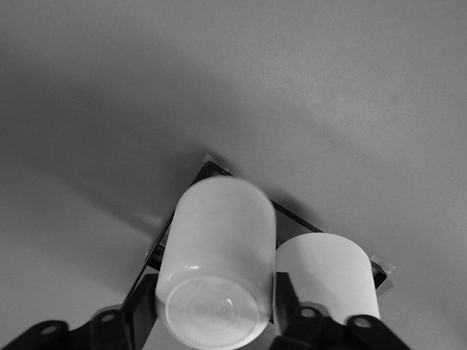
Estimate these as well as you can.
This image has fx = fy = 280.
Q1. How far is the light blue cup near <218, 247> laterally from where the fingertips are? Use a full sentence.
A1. The horizontal offset in the image from the tool tip to the light blue cup near <218, 247> is 0.002 meters to the right.

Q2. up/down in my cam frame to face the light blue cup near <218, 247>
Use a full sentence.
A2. In the camera picture, the vertical way to aim at the light blue cup near <218, 247> is up.

